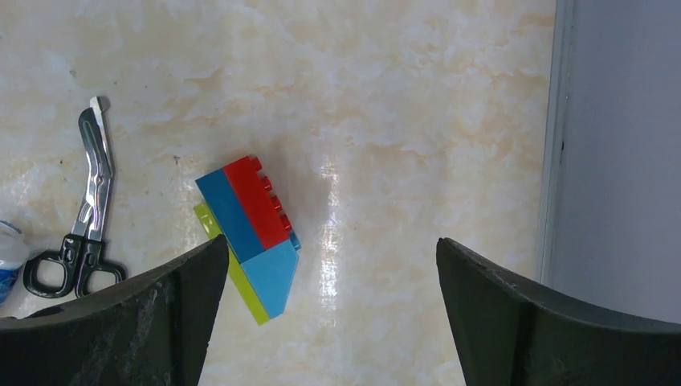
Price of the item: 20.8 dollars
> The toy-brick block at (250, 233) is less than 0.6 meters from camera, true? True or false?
True
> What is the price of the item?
20.8 dollars
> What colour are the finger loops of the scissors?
Black
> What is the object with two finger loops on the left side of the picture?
It is a pair of scissors with bent blades.
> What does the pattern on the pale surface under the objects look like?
It has a mottled, marble-like pattern in cream and light tan.
